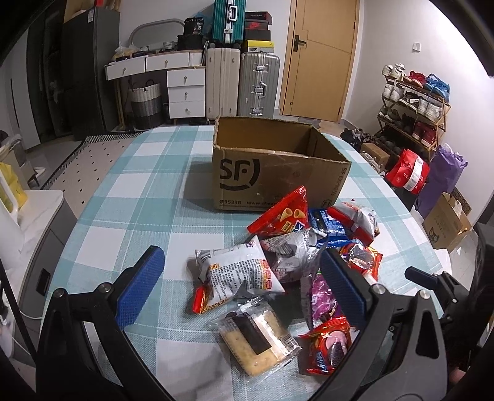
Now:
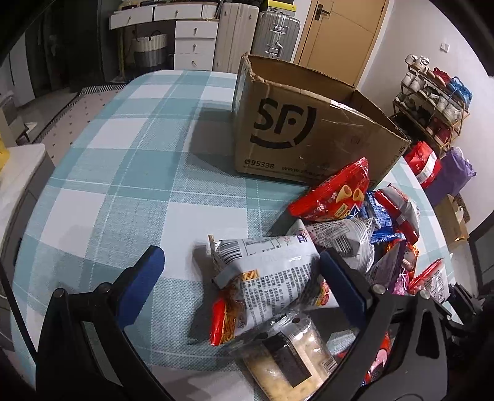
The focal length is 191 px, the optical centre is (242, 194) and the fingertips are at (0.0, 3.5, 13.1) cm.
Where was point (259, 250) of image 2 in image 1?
[220, 253]
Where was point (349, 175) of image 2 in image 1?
[288, 200]
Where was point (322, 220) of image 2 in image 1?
[273, 235]
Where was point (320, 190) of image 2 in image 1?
[267, 214]
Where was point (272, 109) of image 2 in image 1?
[229, 165]
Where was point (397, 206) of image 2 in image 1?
[350, 217]
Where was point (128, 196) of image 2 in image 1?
[142, 230]
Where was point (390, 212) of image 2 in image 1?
[344, 223]
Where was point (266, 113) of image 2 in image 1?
[226, 168]
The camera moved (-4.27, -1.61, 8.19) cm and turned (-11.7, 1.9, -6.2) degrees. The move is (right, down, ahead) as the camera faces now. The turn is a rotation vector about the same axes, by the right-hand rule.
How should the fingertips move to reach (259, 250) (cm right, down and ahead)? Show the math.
Same point in image 1: (220, 253)
Lens distortion: small
Corrected for the turn = (220, 253) rotated by (11.7, -1.9, 6.2) degrees = (211, 210)
Parallax in x = 211 - 259 = -48 px
Pixels from centre = 211 - 242 = -31 px
Depth = (focal length * move right - pixels from centre * move ahead) / parallax = (191 * (-4.27) - (-31) * 8.19) / (-48) = (-815.57 - (-253.89)) / (-48) = -561.68 / (-48) = 11.7 cm
Right of the camera ≈ 1.1 cm
Down from the camera ≈ 3.6 cm
Offset = (right, down, depth) - fingertips = (1.1, 3.6, 11.7) - (0.0, 3.5, 13.1) = (1.1, 0.1, -1.4) cm
Between the fingers? yes
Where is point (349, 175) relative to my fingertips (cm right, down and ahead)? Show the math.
Same point in image 1: (288, 200)
Lens distortion: too large to triangulate
Depth by eye ≈ 15.0 cm
Right of the camera ≈ 9.5 cm
Down from the camera ≈ -1.7 cm
Offset = (right, down, depth) - fingertips = (9.5, -1.7, 15.0) - (0.0, 3.5, 13.1) = (9.5, -5.2, 1.9) cm
Between the fingers? no
